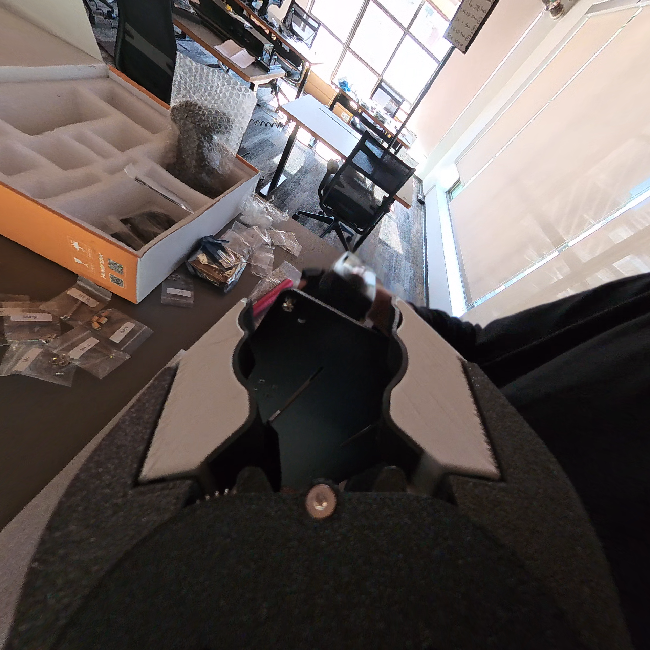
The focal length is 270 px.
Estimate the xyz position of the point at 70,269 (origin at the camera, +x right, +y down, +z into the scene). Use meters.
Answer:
(-0.310, -0.068, 0.333)

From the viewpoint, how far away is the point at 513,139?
3.375m

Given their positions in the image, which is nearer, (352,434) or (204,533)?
(204,533)

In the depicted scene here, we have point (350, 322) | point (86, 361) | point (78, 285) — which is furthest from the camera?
point (78, 285)

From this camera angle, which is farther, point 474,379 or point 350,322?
point 350,322

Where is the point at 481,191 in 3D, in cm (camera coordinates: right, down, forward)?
(195.5, -166.4, 339.7)

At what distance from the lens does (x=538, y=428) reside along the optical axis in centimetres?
24.9

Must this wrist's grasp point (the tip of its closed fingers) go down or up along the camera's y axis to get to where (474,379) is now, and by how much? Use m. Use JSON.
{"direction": "down", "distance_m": 0.031}

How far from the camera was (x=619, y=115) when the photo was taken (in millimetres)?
2125

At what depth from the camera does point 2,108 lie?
342mm

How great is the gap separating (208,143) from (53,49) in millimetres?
254

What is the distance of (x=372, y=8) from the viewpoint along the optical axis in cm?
436.0

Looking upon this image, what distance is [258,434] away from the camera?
0.072 m

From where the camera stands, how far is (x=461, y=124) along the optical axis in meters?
4.915

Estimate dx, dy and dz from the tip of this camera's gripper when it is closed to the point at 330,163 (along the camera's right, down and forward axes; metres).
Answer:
(0.045, -1.278, 2.032)

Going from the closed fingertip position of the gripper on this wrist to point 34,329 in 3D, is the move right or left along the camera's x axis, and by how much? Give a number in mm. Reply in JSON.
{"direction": "left", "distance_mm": 303}

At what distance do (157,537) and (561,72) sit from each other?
5.192 m

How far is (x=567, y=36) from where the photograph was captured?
348.9 centimetres

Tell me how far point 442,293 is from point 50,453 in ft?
10.007

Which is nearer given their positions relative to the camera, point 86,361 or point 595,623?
point 595,623

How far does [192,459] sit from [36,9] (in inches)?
30.18

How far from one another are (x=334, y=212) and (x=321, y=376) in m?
2.382

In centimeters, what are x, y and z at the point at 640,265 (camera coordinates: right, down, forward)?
(172.6, -32.3, 149.1)

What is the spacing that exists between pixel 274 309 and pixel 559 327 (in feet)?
1.227

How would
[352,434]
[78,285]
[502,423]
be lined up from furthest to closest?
[78,285], [352,434], [502,423]

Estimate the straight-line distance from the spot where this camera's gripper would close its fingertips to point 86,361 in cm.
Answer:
29.8

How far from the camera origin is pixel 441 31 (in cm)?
432.3
